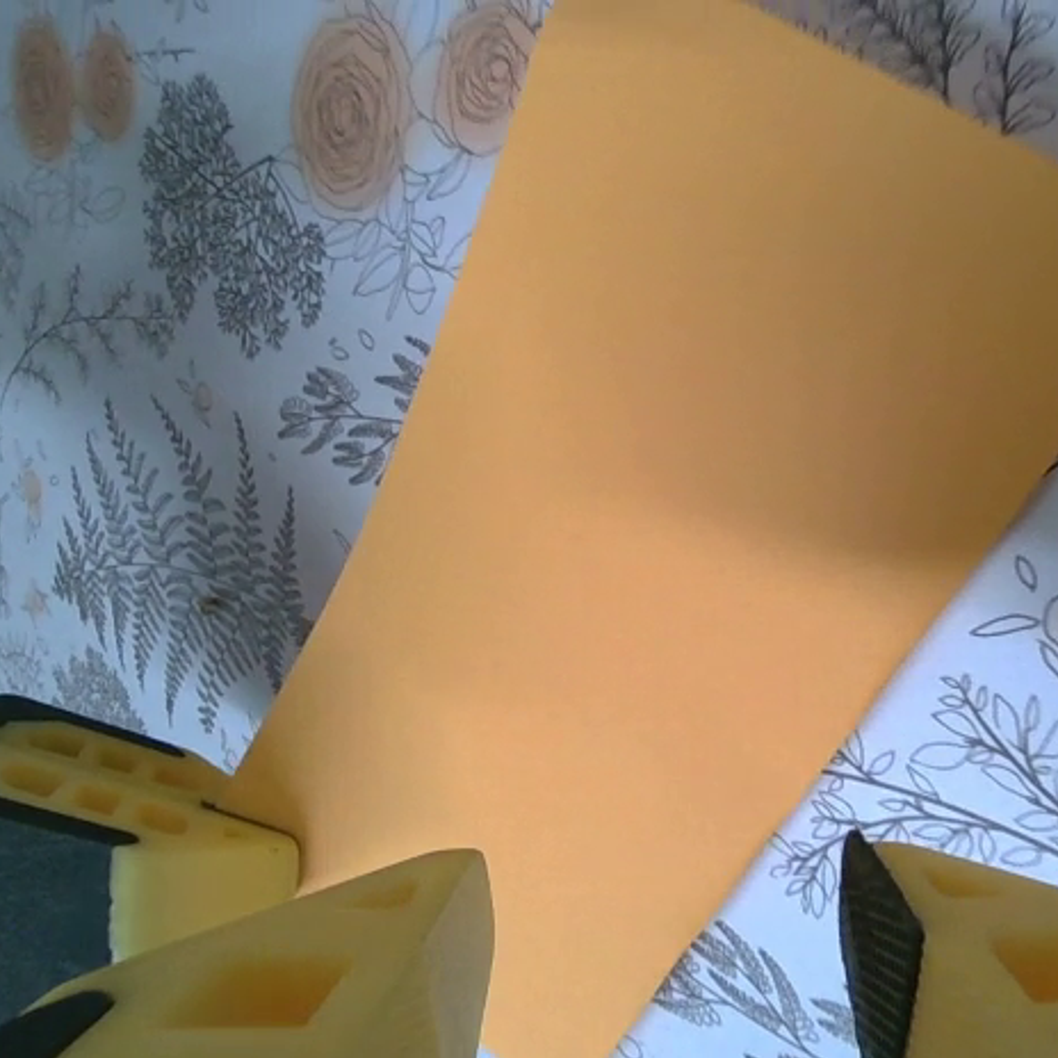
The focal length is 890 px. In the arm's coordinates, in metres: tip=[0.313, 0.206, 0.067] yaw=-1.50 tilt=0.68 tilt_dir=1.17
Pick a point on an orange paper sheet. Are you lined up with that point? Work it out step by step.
Orange paper sheet: at (783, 324)
Where the gripper would land, going straight down: (881, 728)
Error right in the picture ≈ -0.013 m
Error up in the picture ≈ 0.062 m
Picture right, in the arm's axes = (cos(yaw), sin(yaw)) = (cos(-1.50), sin(-1.50)) = (0.071, -0.997)
Picture up, in the arm's axes = (-sin(yaw), cos(yaw)) = (0.997, 0.071)
Move = error right · picture right + error up · picture up = -0.013 · (0.071, -0.997) + 0.062 · (0.997, 0.071) = (0.061, 0.017) m
Goal = tip + move = (0.313, 0.206) + (0.061, 0.017) = (0.374, 0.223) m
Length of the move = √(0.061² + 0.017²) = 0.063 m
Lined up (within 0.02 m)? 0.063 ≥ 0.02, so no
